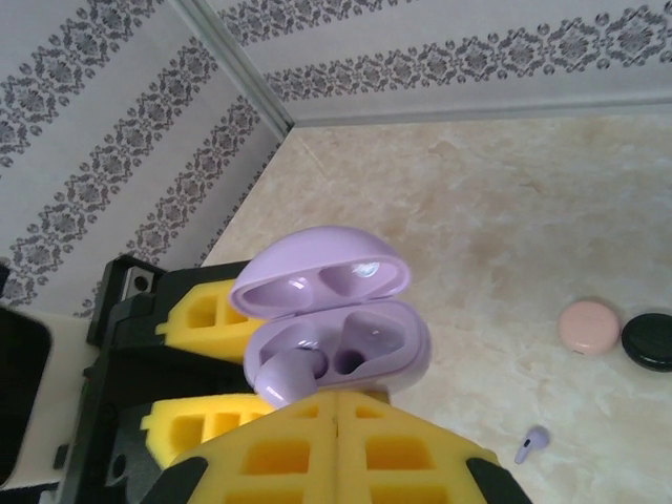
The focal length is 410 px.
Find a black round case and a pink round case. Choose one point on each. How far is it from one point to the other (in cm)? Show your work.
Black round case: at (649, 341), depth ≈ 33.4 cm
Pink round case: at (588, 326), depth ≈ 36.4 cm
Difference in the image plane ≈ 3.3 cm
Depth difference = 36.4 - 33.4 = 3.0 cm
Straight-line distance = √(difference in the image plane² + depth difference²) = √(3.3² + 3.0²) = 4.5 cm
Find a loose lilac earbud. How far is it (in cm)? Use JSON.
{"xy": [532, 443], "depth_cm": 35.0}
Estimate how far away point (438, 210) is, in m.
0.544
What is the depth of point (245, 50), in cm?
78.0
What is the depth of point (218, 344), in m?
0.124
